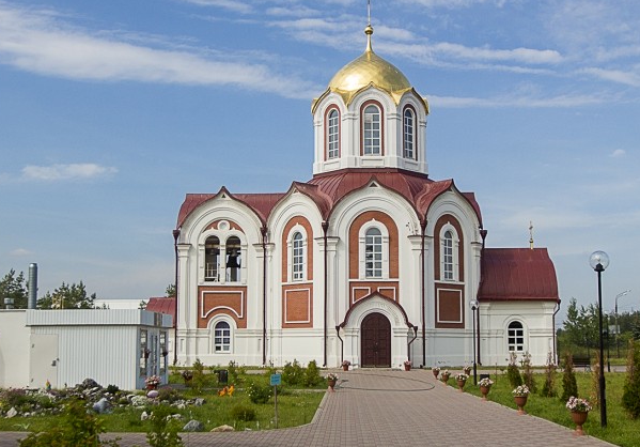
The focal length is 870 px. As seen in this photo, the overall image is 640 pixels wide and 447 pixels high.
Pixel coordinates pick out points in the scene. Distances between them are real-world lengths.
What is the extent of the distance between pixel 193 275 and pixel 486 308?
1449 centimetres

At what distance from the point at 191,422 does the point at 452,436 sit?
5.02 metres

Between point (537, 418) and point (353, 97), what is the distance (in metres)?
27.9

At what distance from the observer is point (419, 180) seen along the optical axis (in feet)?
144

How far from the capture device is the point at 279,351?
4083 cm

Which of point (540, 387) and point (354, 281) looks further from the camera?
point (354, 281)

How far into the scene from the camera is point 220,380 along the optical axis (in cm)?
2728

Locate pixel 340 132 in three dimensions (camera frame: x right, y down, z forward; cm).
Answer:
(106, -469, 4450)

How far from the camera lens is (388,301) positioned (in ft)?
128

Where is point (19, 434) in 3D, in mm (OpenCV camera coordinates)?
(-5500, 3875, 16029)

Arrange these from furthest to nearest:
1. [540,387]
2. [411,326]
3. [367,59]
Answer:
[367,59] > [411,326] > [540,387]

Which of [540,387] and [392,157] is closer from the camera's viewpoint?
[540,387]

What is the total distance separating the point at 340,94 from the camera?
146 feet

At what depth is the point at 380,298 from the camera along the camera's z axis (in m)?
39.3

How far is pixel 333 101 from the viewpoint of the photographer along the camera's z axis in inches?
1763

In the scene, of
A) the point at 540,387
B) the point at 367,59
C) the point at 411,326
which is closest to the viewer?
the point at 540,387

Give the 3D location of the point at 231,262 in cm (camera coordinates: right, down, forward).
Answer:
(-445, 197, 4382)

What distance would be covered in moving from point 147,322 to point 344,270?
16.1 meters

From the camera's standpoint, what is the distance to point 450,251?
135 ft

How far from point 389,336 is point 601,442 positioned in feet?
83.0

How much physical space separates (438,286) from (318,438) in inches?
1025

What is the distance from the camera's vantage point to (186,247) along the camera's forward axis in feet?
142
